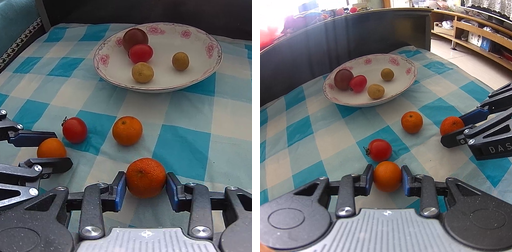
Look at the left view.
How far into the scene is the rough-skinned orange at <145, 178>, counting from the camera? Use a full sentence.
=> The camera is separated from the rough-skinned orange at <145, 178> by 12.7 centimetres.
Tell me if the point at <221, 64> is nearer to the camera than 10 centimetres.
=> no
Give me the direct distance from the point at <136, 47> to the rough-skinned orange at <145, 178>. Use a full sentence.
=> The straight-line distance between the point at <136, 47> and the rough-skinned orange at <145, 178> is 19.7 centimetres.
quick check: the point at <68, 88> or the point at <194, 94> closer to cam? Use a full sentence.
=> In the depth comparison of the point at <68, 88> and the point at <194, 94>, the closer one is the point at <194, 94>.
Say whether the point at <176, 31> sits closer to the lens than the point at <240, 204> does.
=> no
the point at <240, 4> further than 40 centimetres from cam
=> no
how far is it the point at <221, 64> to the point at <240, 204>
Use a full sentence.
=> Measured point to point, the point at <221, 64> and the point at <240, 204> are 24.9 centimetres apart.
The point at <194, 94> is how far from the point at <240, 4>? Use a full sentence.
=> The 3D distance between the point at <240, 4> and the point at <194, 94> comes to 20.9 centimetres.
